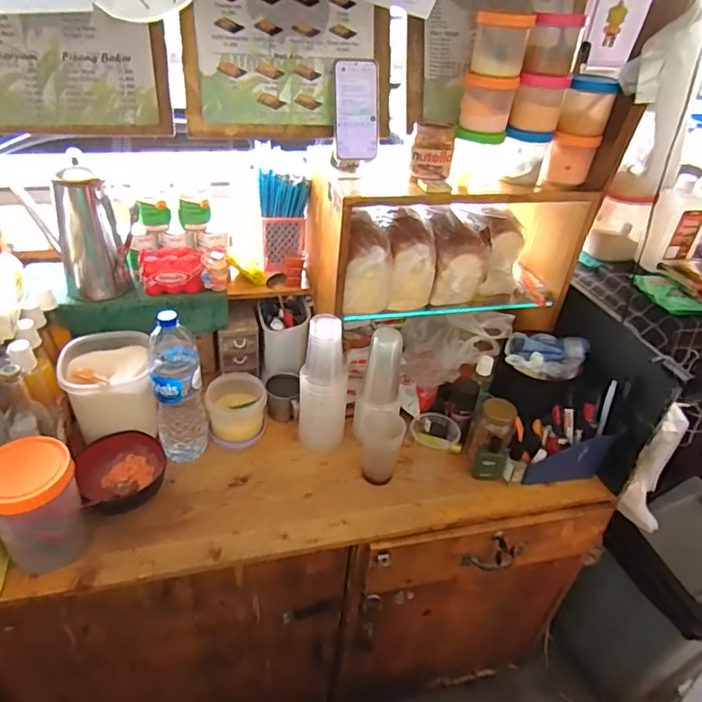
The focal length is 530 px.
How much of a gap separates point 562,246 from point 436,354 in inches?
13.50

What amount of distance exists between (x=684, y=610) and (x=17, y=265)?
5.220 feet

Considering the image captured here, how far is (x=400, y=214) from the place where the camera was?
40.97 inches

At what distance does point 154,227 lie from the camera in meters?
1.12

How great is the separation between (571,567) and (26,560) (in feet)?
3.61

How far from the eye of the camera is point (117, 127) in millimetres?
844

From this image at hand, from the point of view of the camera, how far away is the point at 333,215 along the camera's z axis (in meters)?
0.95

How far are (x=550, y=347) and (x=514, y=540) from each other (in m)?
0.38

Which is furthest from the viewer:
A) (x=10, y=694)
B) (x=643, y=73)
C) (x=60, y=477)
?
(x=10, y=694)

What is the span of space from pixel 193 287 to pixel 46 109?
0.42 meters

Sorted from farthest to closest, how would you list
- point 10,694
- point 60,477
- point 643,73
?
point 10,694 → point 643,73 → point 60,477

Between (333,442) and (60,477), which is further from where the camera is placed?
(333,442)

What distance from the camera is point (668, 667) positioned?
4.361 feet

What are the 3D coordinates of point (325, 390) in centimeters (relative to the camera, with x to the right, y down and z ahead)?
(-5.0, 7.6, 102.6)

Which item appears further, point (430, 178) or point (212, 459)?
point (212, 459)

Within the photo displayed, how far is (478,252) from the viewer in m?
1.03

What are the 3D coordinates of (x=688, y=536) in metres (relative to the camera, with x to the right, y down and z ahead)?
(0.790, 0.433, 1.287)

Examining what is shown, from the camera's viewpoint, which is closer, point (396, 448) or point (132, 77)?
point (132, 77)

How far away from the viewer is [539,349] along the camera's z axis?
108.6cm

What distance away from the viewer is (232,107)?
0.88m

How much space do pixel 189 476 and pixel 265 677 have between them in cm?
54.0

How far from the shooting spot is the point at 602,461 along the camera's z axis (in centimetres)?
105.4

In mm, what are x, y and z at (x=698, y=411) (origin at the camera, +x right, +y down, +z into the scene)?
(710, 123, 1113)
